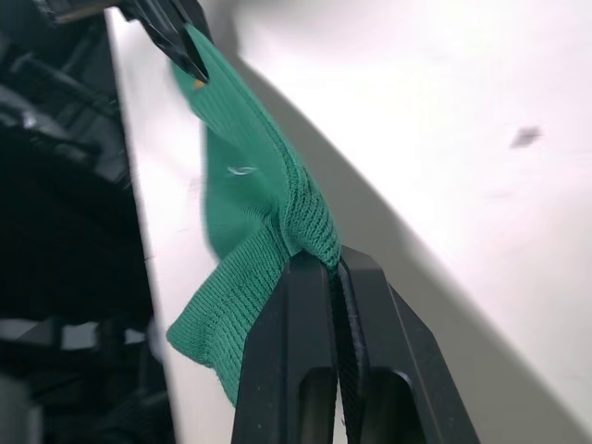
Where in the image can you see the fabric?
<268, 223>
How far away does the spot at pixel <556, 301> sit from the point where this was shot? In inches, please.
3.6 inches.
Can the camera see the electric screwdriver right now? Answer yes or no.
No
